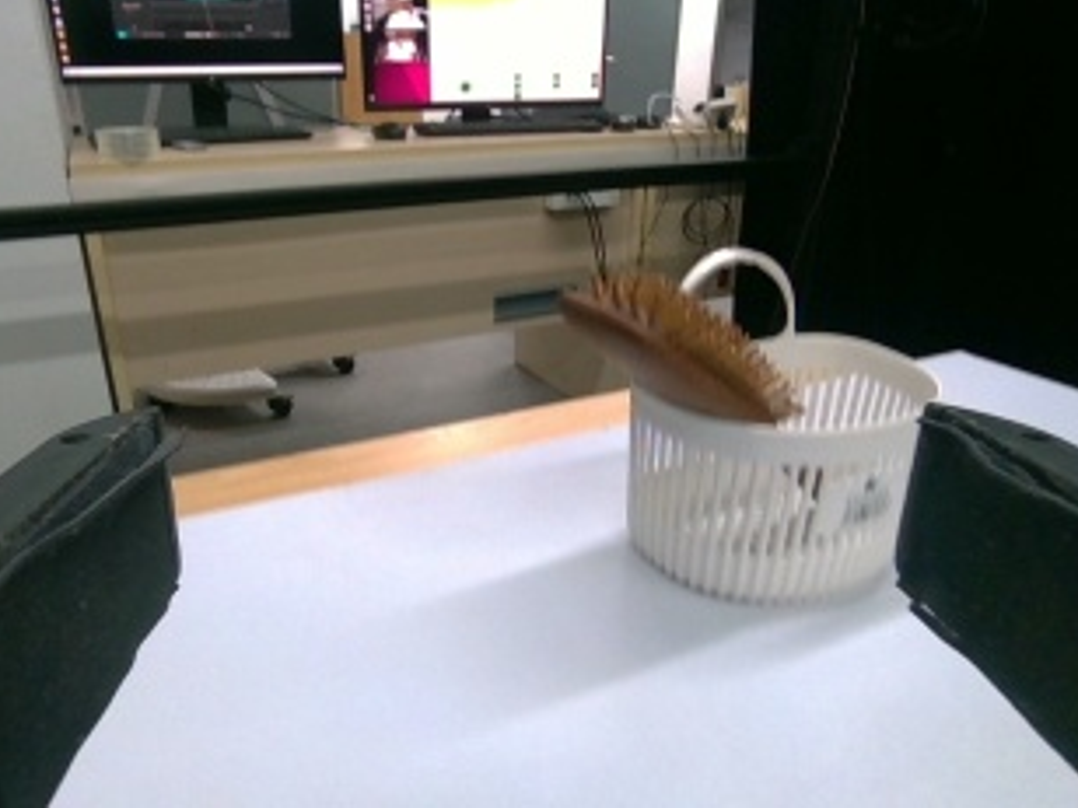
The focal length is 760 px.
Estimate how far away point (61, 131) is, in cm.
122.7
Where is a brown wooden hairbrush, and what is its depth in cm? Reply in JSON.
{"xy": [691, 358], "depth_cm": 32.1}
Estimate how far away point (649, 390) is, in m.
0.366
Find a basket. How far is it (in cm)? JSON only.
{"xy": [764, 501], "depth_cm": 35.4}
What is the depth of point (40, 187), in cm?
124.1
